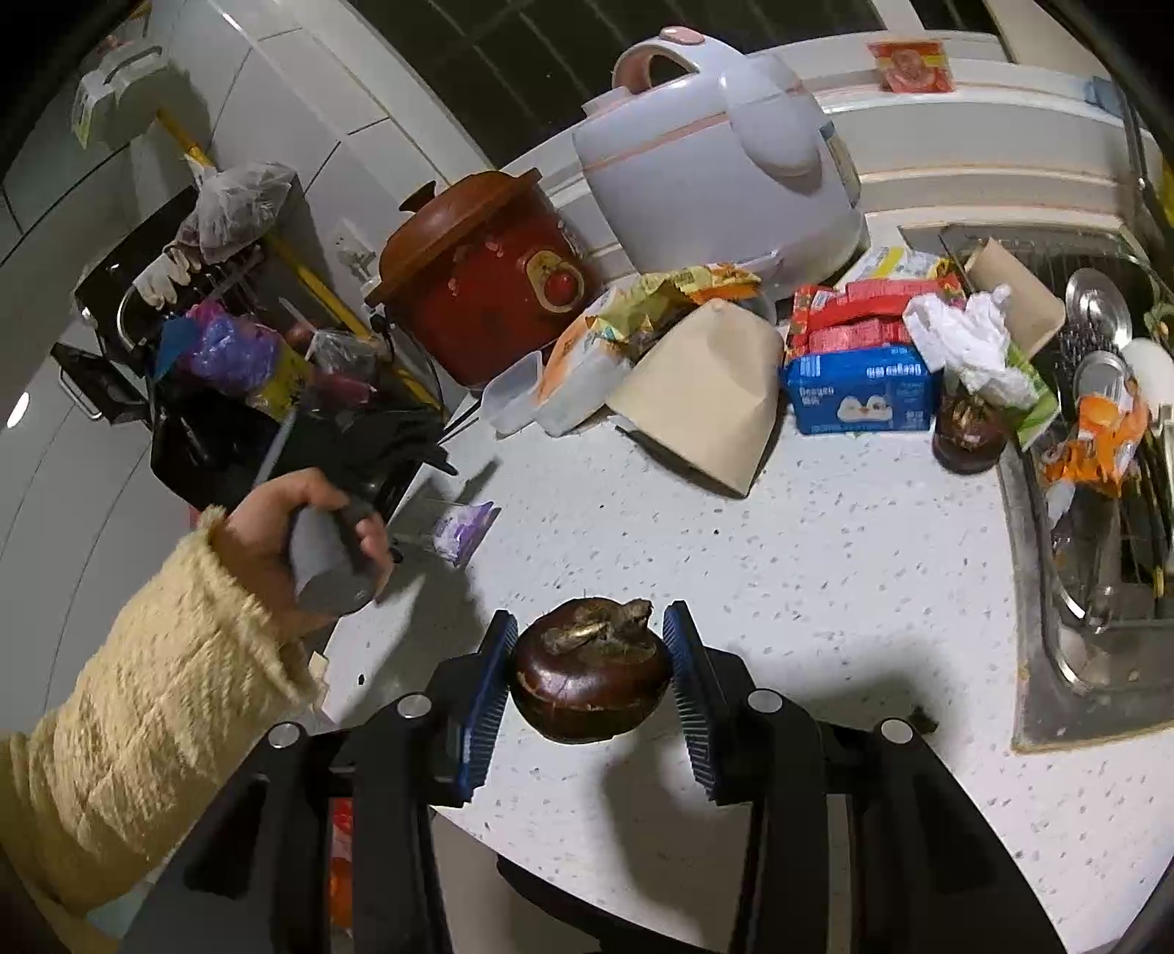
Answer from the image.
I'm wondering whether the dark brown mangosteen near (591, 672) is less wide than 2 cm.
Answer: No
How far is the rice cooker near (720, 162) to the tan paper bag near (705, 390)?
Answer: 15.2 cm
